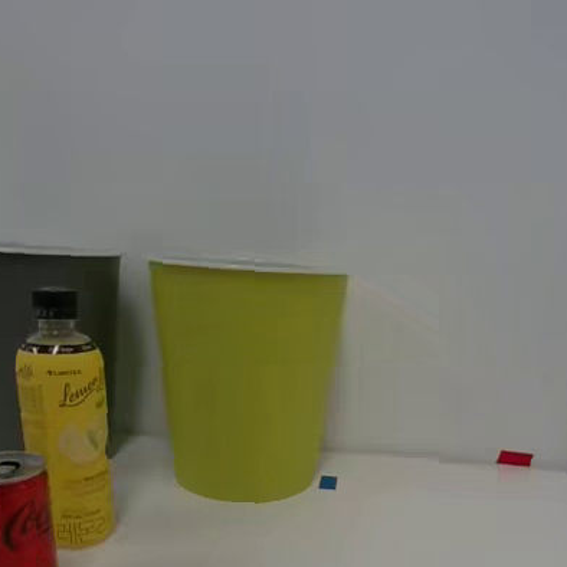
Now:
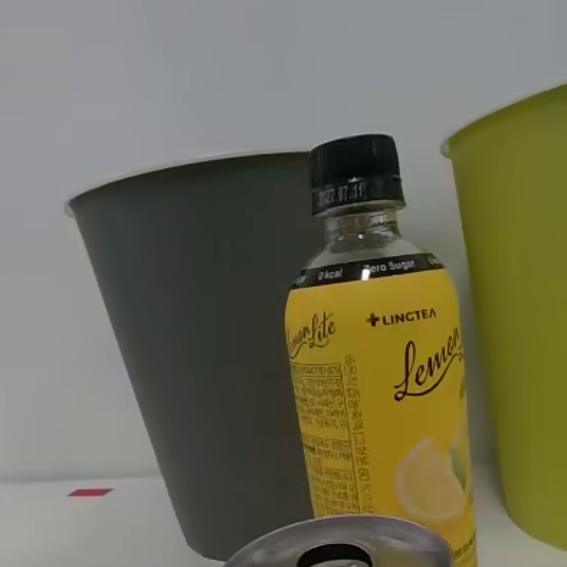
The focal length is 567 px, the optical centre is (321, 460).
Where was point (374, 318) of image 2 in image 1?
[50, 372]
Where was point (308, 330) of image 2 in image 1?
[22, 370]
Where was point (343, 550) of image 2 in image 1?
[11, 463]
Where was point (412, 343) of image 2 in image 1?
[68, 384]
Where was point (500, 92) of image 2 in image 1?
[203, 218]
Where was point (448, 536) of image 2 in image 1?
[85, 469]
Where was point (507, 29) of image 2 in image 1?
[208, 185]
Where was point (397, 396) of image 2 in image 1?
[60, 405]
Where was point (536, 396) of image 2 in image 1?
[177, 407]
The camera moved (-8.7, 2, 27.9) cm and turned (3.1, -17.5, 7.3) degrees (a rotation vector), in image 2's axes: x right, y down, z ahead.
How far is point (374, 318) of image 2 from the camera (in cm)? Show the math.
In image 1: (50, 372)
Lens distortion: small
Without the rotation = (50, 372) rotated by (-3.1, 17.5, -7.3) degrees = (235, 431)
Parallax in x = 235 − 374 = -139 px
Pixels from centre = 235 − 321 = -86 px
Depth = (focal length × move right − pixels from centre × move ahead) / parallax = (567 × (-8.7) − (-86) × 27.9) / (-139) = (-4932.9 − (-2399.4)) / (-139) = -2533.5 / (-139) = 18.2 cm
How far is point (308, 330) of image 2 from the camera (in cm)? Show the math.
In image 1: (22, 370)
Lens distortion: small
Without the rotation = (22, 370) rotated by (-3.1, 17.5, -7.3) degrees = (213, 433)
Parallax in y = 433 − 330 = 103 px
Pixels from centre = 433 − 460 = -27 px
Depth = (focal length × move down − pixels from centre × move ahead) / parallax = (567 × 2 − (-27) × 27.9) / 103 = (1134 − (-753.3)) / 103 = 1887.3 / 103 = 18.3 cm
